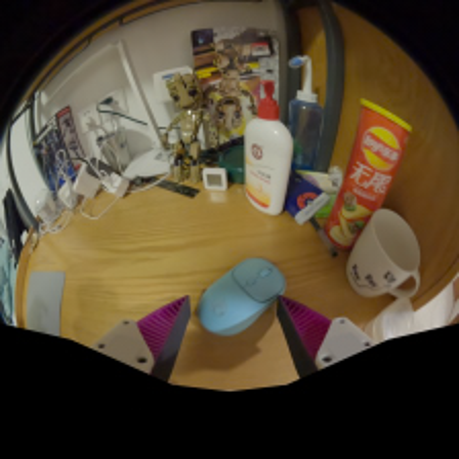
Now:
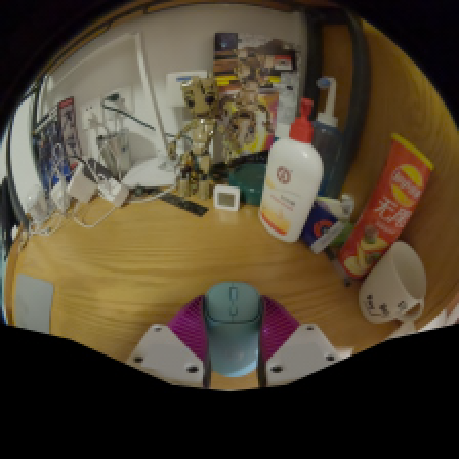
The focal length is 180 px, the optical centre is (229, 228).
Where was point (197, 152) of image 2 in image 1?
[187, 141]
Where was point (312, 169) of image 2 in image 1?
[282, 142]
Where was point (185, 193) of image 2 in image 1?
[179, 178]
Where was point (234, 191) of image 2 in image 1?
[220, 172]
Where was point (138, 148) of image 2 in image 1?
[135, 143]
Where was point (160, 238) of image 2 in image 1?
[157, 220]
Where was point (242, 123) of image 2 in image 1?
[228, 110]
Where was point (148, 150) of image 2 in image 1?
[145, 144]
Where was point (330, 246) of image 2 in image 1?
[316, 218]
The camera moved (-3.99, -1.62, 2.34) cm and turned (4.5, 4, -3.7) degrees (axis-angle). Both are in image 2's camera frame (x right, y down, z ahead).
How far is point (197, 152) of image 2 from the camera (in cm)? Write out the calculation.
In image 1: (187, 141)
Lens distortion: too large to triangulate
Depth ~ 31.1 cm
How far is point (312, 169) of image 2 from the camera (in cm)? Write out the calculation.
In image 1: (282, 142)
Lens distortion: too large to triangulate
Depth ~ 17.8 cm
